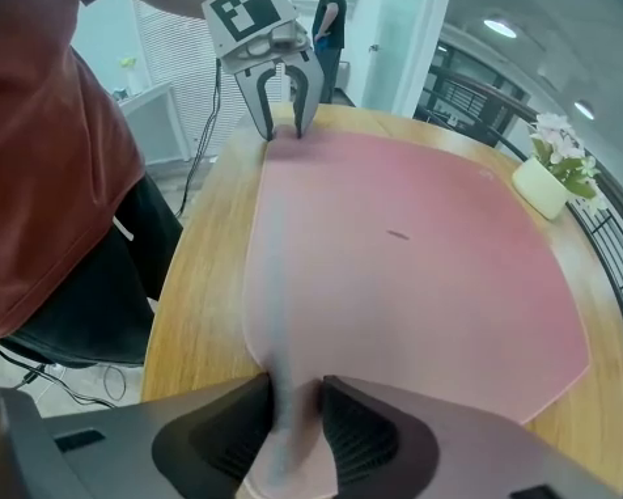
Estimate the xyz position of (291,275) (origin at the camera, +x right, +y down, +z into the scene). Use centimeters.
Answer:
(-1.4, 1.9, 14.0)

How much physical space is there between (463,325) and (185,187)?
192.9 centimetres

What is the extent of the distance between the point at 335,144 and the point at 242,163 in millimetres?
133

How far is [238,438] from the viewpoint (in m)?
0.065

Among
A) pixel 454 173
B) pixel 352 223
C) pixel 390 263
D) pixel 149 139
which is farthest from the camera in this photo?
pixel 149 139

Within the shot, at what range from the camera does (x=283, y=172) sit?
22.1cm

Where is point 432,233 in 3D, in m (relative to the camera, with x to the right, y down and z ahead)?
(0.118, -0.018, 0.180)

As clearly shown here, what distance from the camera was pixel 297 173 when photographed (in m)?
0.220

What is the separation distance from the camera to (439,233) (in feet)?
0.596

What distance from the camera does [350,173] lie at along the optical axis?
0.228 metres

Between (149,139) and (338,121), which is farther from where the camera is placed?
(149,139)

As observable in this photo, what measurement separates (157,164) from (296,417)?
244.0 cm

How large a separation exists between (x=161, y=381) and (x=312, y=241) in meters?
0.147

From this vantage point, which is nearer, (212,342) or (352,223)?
(212,342)

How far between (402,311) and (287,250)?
0.096 m

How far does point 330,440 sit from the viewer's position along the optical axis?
82mm

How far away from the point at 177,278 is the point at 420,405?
0.170 metres

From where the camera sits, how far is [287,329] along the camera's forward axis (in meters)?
0.116

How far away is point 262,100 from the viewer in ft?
0.736

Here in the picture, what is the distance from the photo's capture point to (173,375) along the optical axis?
0.090 meters

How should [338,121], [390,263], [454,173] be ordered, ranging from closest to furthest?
[390,263] → [454,173] → [338,121]

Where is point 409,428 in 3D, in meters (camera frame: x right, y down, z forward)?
(0.034, 0.058, 0.046)
